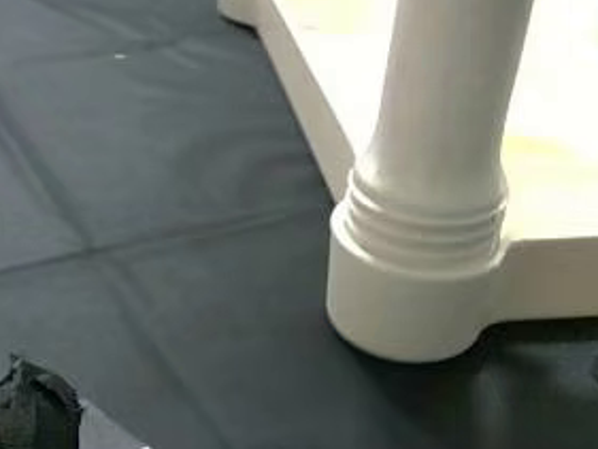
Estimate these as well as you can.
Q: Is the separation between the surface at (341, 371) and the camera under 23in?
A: Yes
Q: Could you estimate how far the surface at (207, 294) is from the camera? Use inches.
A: About 12.5in
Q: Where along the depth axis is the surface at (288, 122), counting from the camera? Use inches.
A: About 17.7in
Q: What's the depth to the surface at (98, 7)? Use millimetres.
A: About 574mm
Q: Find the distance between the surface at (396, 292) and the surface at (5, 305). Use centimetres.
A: About 13.8cm
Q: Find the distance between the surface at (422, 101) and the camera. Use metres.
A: About 0.246m
